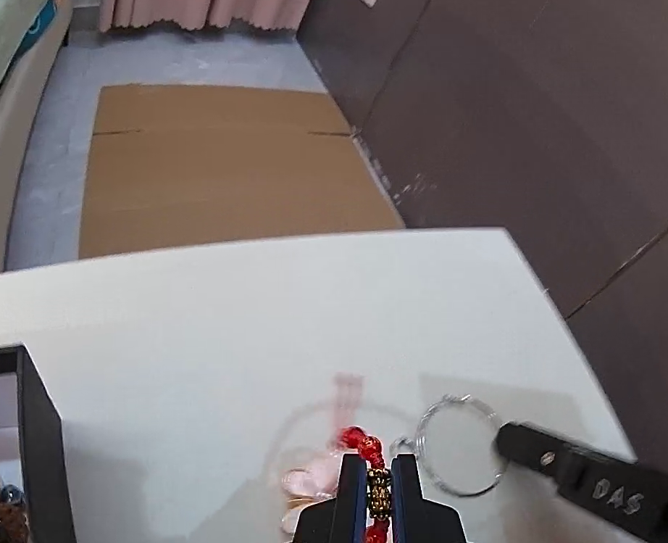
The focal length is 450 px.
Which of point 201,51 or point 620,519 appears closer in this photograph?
point 620,519

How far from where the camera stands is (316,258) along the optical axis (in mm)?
245

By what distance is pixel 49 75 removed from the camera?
3.376 feet

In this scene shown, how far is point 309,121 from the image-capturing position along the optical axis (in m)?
1.194

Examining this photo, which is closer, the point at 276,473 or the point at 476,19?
the point at 276,473

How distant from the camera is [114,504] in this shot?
136mm

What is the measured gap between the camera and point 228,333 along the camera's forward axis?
7.86 inches

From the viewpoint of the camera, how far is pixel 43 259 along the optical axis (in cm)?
68.0

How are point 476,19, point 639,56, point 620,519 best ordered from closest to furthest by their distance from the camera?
point 620,519 < point 639,56 < point 476,19

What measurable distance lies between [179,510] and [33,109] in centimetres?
93.7

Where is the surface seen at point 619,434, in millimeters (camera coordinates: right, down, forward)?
(186, 100, 234)

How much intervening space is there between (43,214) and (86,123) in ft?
1.061

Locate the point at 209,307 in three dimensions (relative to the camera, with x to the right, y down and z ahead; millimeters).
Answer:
(-59, 15, 205)

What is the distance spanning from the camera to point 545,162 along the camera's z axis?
67.2 centimetres

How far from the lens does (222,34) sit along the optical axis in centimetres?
143.2

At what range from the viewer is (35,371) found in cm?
11.7

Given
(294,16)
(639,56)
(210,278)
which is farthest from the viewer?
(294,16)

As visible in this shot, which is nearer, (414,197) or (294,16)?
(414,197)

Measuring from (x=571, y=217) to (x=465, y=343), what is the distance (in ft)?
1.677

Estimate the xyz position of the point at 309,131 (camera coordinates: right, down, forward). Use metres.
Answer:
(-0.069, -0.378, 1.162)

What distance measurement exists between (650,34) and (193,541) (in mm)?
764

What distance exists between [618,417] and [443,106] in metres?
0.693

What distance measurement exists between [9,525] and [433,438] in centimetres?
18.5
